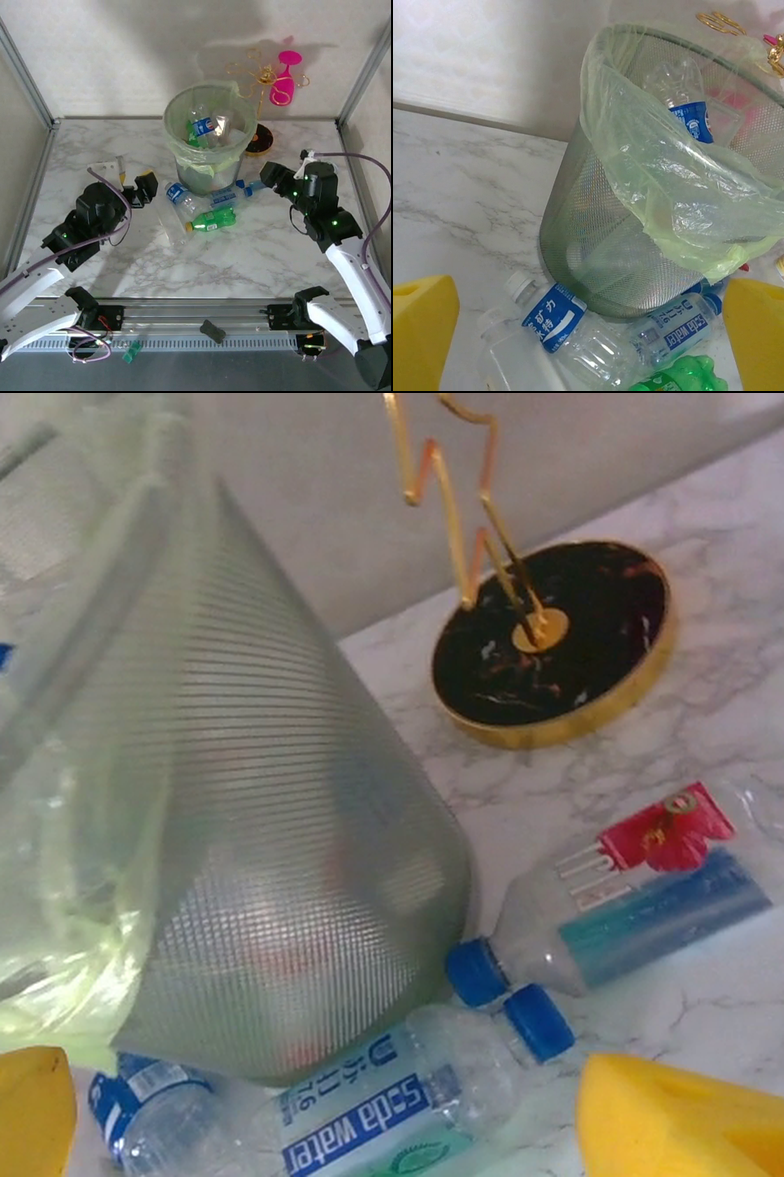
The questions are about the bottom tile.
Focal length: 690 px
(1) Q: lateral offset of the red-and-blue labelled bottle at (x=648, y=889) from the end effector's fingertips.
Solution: 137 millimeters to the right to line up with the red-and-blue labelled bottle at (x=648, y=889).
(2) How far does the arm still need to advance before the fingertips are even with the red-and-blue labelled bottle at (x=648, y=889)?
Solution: 188 millimeters ahead.
